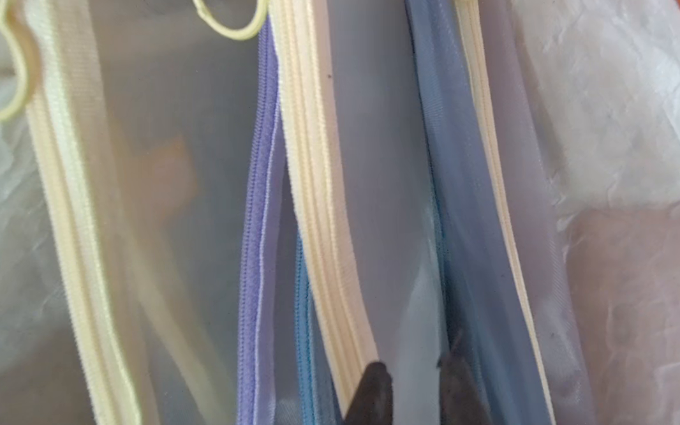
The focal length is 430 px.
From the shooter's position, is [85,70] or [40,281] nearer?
[85,70]

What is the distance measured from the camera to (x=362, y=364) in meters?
0.11

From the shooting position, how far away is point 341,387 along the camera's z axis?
0.358 ft

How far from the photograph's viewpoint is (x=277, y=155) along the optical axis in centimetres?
12.0

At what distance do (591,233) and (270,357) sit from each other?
0.15 m

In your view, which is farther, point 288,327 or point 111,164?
point 288,327

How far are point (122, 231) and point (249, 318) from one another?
0.04 meters

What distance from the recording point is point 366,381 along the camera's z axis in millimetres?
91

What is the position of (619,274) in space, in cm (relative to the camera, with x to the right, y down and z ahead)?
(12.2, 2.5, 17.4)

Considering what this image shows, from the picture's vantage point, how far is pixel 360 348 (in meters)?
0.11

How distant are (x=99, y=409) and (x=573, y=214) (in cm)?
19.8

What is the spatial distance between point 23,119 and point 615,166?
206 mm

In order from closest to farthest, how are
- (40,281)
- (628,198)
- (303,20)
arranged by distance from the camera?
(303,20), (40,281), (628,198)

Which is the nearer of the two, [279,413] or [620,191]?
[279,413]

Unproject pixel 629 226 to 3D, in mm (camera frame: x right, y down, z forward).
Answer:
(131, 6, 177)

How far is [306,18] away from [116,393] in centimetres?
9.6

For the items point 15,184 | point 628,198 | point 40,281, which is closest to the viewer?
point 15,184

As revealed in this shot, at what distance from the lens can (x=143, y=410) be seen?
0.12m

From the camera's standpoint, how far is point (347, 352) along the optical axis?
0.11m

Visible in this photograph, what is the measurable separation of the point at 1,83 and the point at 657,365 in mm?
210

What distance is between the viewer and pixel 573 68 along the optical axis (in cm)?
16.5

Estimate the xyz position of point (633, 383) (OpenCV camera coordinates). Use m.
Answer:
(0.111, 0.060, 0.156)

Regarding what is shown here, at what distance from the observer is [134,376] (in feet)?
0.40
